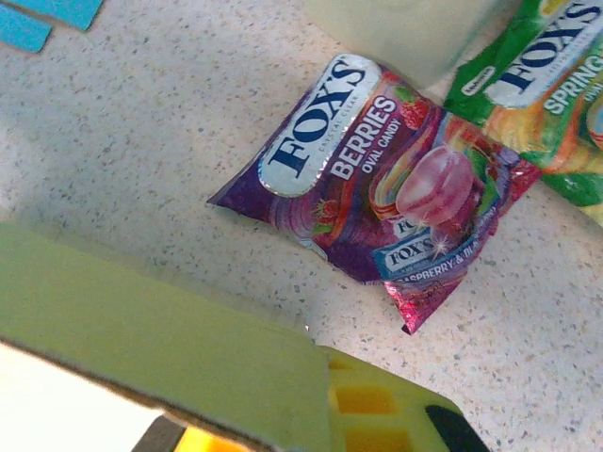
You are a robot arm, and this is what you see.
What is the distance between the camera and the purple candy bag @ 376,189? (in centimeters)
Maybe 19.5 centimeters.
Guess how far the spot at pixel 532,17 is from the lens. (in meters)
Somewhere near 0.240 meters.
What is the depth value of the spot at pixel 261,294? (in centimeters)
22.3 centimeters from the camera.
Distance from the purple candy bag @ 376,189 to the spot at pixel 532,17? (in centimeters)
I get 16.9 centimeters.
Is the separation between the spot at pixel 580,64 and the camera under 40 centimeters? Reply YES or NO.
YES
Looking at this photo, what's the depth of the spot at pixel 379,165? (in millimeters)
It's roughly 186 millimeters from the lens.
